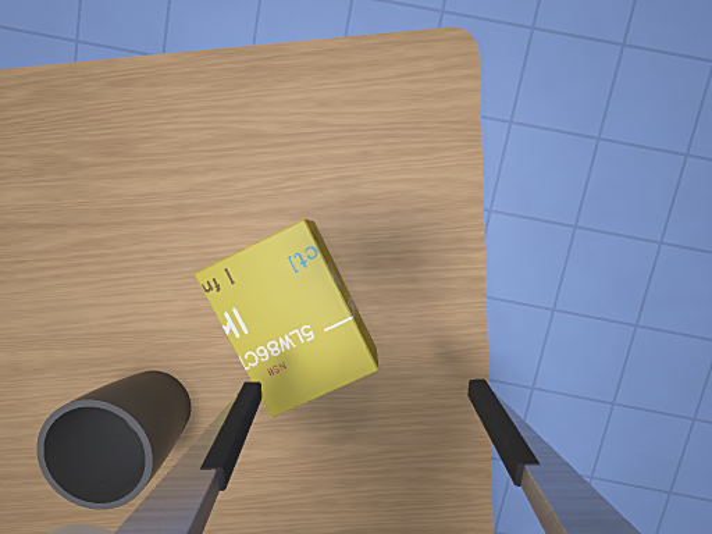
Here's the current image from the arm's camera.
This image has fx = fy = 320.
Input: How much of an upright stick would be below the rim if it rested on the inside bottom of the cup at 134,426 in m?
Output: around 0.045 meters
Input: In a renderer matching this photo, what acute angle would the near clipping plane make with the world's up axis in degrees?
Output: around 84 degrees
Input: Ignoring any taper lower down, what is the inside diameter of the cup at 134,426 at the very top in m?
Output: around 0.053 meters
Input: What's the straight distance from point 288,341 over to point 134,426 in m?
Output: around 0.087 meters
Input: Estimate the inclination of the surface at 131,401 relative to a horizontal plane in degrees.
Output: around 87 degrees
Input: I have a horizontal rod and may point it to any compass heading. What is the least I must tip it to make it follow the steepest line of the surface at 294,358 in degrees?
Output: around 0 degrees
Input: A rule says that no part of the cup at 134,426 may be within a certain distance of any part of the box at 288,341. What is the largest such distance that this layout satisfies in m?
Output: around 0.054 meters
